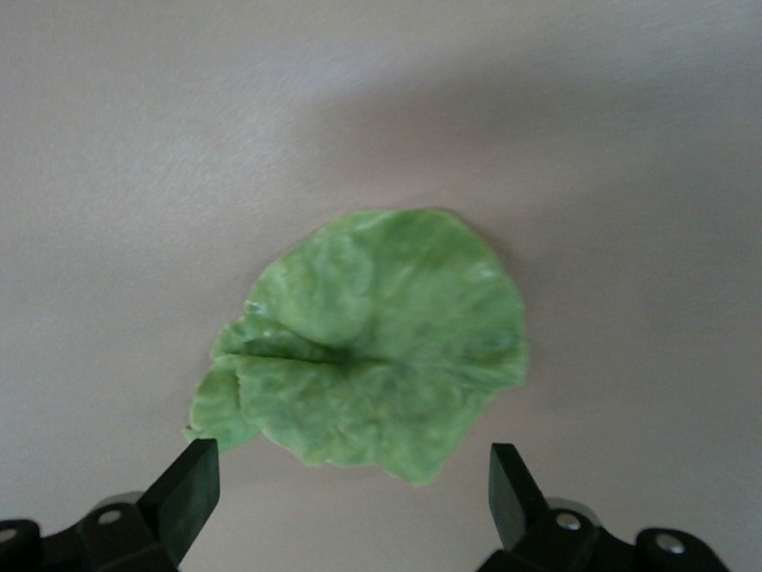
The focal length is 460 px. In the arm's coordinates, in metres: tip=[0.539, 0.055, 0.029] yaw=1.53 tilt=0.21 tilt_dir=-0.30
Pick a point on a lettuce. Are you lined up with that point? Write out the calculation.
Lettuce: pixel (370, 358)
Going straight down, the gripper lands at: (362, 429)
Error right in the image ~ 0.004 m
Error up in the image ~ 0.028 m
Image right, in the arm's axes = (cos(yaw), sin(yaw)) = (cos(1.53), sin(1.53)) = (0.041, 0.999)
Image up, in the arm's axes = (-sin(yaw), cos(yaw)) = (-0.999, 0.041)
Move = error right * image right + error up * image up = 0.004 * (0.041, 0.999) + 0.028 * (-0.999, 0.041) = (-0.028, 0.005) m
Target = tip + move = (0.539, 0.055) + (-0.028, 0.005) = (0.511, 0.060) m
Distance to move = sqrt((-0.028)**2 + 0.005**2) = 0.028 m
Lined up (within 0.02 m)? 0.028 >= 0.02, so no
